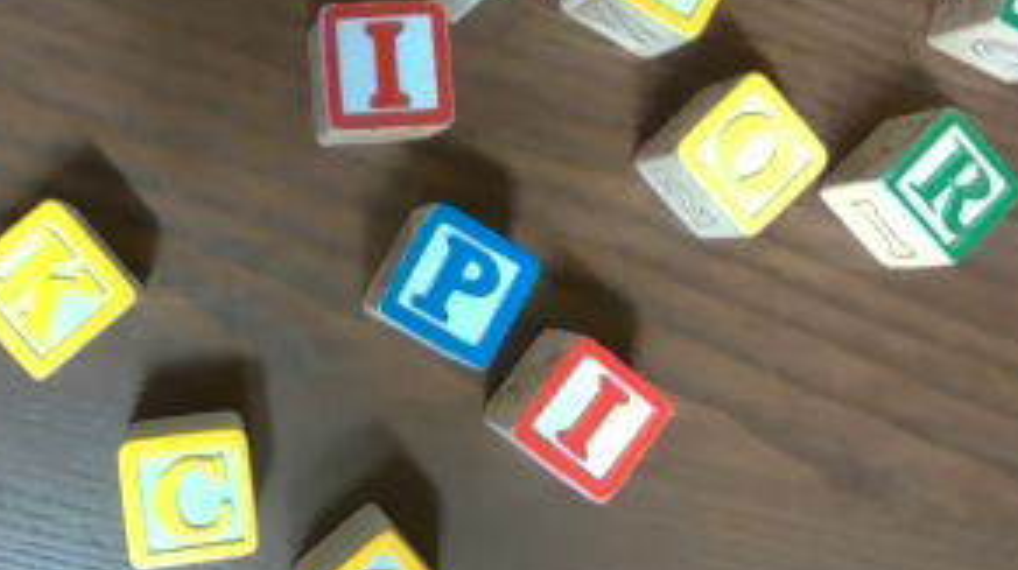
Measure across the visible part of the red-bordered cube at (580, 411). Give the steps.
Physical size ~ 3.1 cm
Edges: (541, 464), (618, 360)
Apparent size = sqrt((618 - 541)**2 + (464 - 360)**2) = 129 px
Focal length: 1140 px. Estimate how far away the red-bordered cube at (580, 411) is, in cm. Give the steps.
Depth = focal length * physical size / apparent size = 1140 * 3.1 / 129 = 27.4 cm
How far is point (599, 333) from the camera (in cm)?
30.3
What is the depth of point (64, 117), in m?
0.284
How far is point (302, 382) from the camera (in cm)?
29.3
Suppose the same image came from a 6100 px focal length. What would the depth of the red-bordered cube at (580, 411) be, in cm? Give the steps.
Depth = focal length * physical size / apparent size = 6100 * 3.1 / 129 = 146.6 cm
